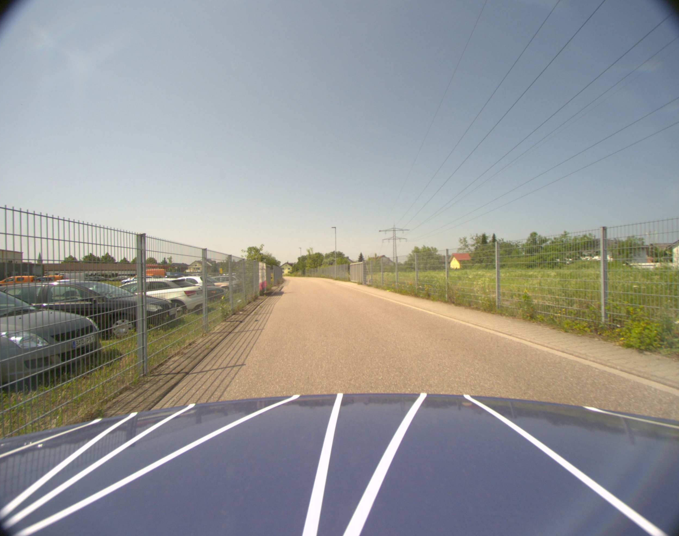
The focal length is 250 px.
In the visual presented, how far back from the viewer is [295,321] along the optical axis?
26.0 feet

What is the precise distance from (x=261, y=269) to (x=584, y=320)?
14.5 m

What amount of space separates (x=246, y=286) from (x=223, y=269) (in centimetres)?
362

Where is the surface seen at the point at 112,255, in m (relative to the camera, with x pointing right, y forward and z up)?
(-2.82, 3.08, 0.15)

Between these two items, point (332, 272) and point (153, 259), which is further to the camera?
point (332, 272)

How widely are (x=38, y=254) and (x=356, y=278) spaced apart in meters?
23.9

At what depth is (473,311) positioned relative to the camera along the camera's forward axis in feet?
26.2

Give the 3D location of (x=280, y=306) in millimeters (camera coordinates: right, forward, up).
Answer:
(-2703, 11299, -1776)

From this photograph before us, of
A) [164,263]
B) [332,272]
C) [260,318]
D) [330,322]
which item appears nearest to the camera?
[164,263]

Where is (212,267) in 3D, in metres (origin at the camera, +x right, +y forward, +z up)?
(-3.43, 6.67, 0.02)

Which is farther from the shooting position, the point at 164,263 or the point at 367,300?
the point at 367,300

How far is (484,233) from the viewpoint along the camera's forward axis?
78792 mm

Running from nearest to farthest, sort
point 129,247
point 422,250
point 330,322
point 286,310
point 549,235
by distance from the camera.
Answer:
1. point 129,247
2. point 330,322
3. point 286,310
4. point 549,235
5. point 422,250

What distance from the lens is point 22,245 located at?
2.08 m

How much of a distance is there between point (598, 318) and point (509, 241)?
8655 centimetres

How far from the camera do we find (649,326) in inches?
165

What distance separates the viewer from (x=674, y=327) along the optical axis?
15.3 feet

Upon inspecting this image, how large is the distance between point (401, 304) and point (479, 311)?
332 cm

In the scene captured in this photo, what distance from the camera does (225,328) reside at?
7.14 meters

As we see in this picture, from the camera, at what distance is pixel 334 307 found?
10.4m

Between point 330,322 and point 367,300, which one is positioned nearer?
point 330,322

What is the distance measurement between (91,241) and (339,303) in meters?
9.53

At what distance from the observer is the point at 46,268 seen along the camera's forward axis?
2341 mm
